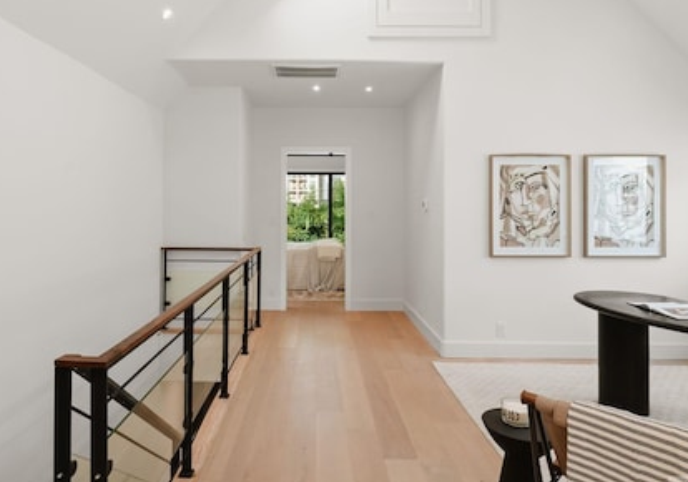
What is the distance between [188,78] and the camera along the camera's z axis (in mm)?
5101

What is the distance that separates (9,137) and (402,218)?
487 cm

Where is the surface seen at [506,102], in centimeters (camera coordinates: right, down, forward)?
(149, -130, 477)

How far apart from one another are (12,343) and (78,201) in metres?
1.16

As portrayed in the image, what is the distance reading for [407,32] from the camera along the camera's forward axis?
4.63m

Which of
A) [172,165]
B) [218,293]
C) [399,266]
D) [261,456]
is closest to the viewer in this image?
[261,456]

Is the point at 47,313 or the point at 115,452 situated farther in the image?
the point at 47,313

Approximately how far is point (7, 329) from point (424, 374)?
307 cm

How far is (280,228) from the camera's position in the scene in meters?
6.60

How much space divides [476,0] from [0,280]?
4.41 metres

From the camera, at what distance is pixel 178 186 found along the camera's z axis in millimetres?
5439

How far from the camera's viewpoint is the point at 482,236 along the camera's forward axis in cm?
484

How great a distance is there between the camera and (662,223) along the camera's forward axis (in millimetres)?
4947

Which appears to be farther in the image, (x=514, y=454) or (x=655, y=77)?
(x=655, y=77)

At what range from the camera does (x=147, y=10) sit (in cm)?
364

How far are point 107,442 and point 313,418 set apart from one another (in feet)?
6.43

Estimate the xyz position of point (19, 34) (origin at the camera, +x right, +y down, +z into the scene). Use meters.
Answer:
(-1.86, -1.18, 2.70)

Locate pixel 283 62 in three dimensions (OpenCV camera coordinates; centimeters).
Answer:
(-58, -168, 463)

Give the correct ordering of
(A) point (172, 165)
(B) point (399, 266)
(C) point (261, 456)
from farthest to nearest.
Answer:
(B) point (399, 266)
(A) point (172, 165)
(C) point (261, 456)

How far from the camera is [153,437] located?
231 centimetres

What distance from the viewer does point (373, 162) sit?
6.72 metres

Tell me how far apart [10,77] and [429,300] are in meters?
4.18

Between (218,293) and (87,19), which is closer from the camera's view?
(87,19)
